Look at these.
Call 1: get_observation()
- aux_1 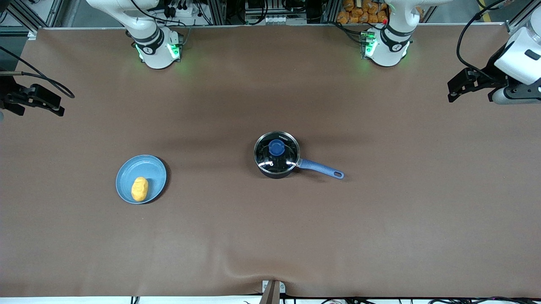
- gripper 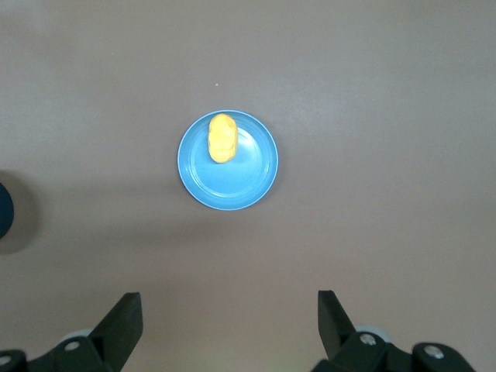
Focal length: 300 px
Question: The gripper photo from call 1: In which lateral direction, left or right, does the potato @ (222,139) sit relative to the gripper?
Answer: left

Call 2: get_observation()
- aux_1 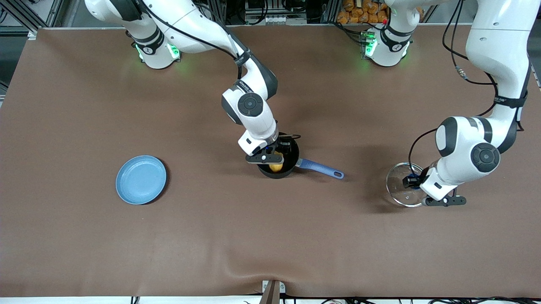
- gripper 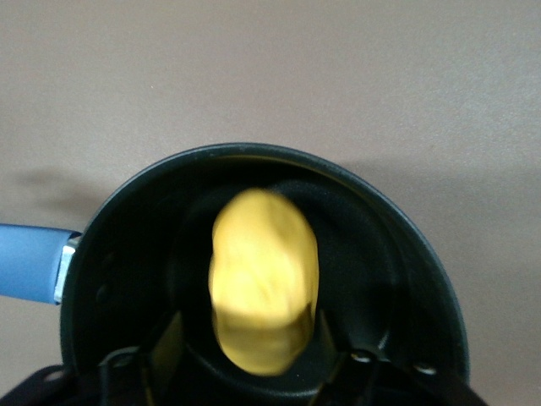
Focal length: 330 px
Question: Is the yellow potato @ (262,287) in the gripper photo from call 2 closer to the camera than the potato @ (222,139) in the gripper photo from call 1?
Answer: yes

